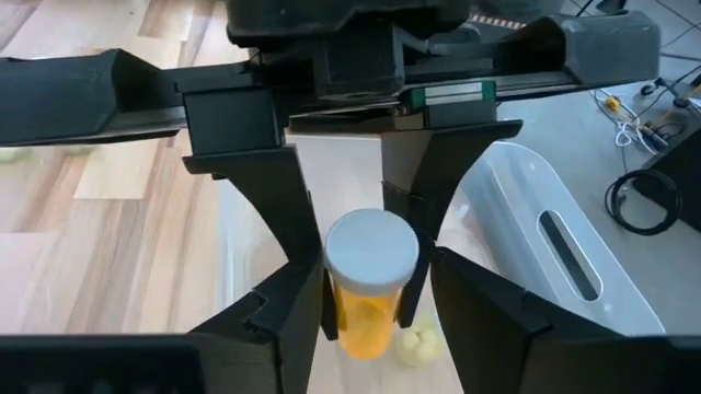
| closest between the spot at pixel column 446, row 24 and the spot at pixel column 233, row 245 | The spot at pixel column 446, row 24. |
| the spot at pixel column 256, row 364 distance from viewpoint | 50mm. |
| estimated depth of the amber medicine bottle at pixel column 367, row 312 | 110mm. |
